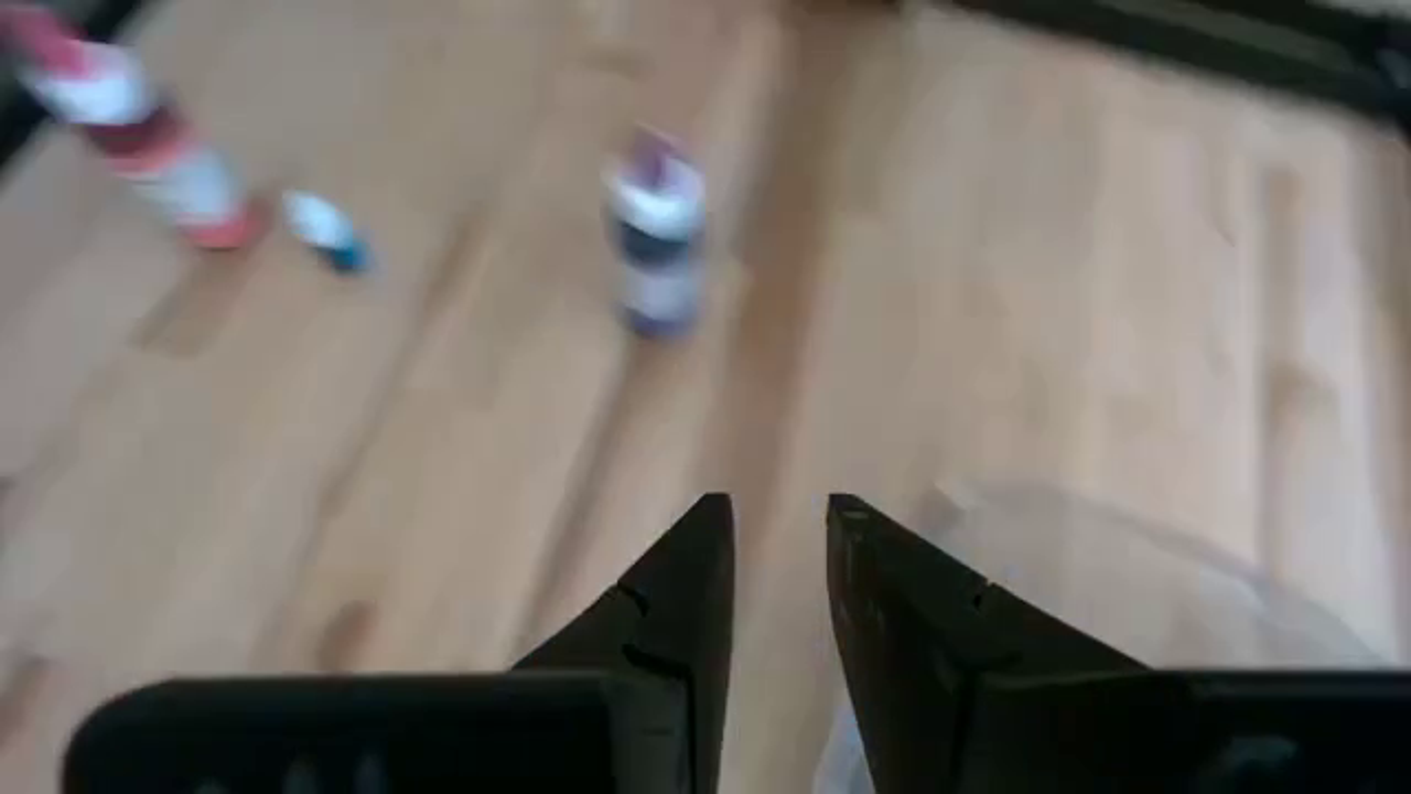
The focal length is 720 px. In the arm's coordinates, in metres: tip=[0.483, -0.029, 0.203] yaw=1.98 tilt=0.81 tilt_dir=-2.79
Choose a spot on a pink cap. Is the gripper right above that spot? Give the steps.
Pink cap: at (67, 65)
Spot straight below the gripper: (708, 657)
Gap right in the picture ≈ -0.238 m
Gap up in the picture ≈ 0.184 m
Picture right, in the arm's axes = (cos(yaw), sin(yaw)) = (cos(1.98), sin(1.98)) = (-0.398, 0.917)
Picture up, in the arm's axes = (-sin(yaw), cos(yaw)) = (-0.917, -0.398)
Move = gap right × picture right + gap up × picture up = -0.238 × (-0.398, 0.917) + 0.184 × (-0.917, -0.398) = (-0.074, -0.291) m
New position = tip + move = (0.483, -0.029) + (-0.074, -0.291) = (0.409, -0.320) m
Length of the move = √((-0.074)² + (-0.291)²) = 0.300 m
Lined up (within 0.02 m)? 0.300 ≥ 0.02, so no
